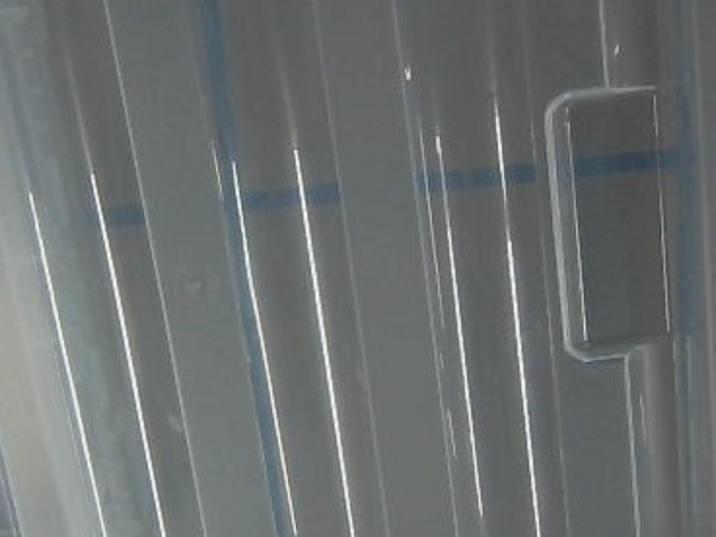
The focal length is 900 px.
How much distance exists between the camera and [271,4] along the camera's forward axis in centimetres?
44.7

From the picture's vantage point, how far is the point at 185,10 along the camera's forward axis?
1.456ft

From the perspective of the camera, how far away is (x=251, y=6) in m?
0.45

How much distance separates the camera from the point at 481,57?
0.46 m

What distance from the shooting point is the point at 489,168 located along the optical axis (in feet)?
1.55

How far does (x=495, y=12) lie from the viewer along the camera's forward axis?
45.6 cm
